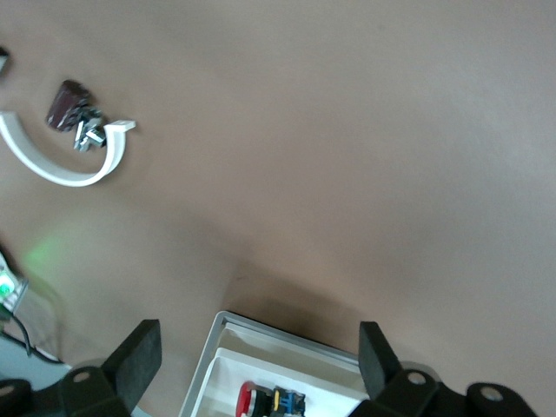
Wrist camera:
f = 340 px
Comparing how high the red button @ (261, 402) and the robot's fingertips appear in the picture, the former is lower.
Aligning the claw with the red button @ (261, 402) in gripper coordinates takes 2cm to the left and 26cm down.
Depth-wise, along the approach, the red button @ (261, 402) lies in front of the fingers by 33cm.
